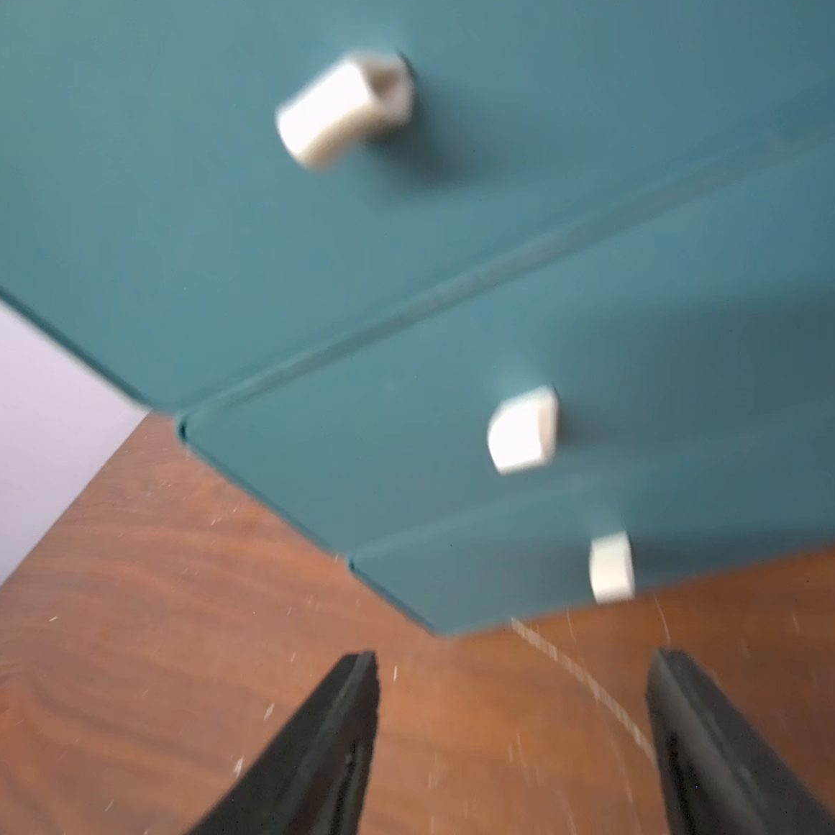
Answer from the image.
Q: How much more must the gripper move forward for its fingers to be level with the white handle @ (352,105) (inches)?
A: around 0.9 in
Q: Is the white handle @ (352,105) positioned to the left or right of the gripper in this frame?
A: left
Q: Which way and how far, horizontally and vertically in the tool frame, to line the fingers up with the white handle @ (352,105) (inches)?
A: left by 0.8 in, up by 3.7 in
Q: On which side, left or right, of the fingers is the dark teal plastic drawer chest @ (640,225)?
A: right
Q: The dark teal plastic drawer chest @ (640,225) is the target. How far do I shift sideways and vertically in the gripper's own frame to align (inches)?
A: right by 1.2 in, up by 2.9 in
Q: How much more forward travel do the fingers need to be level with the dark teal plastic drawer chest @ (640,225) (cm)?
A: around 4.4 cm
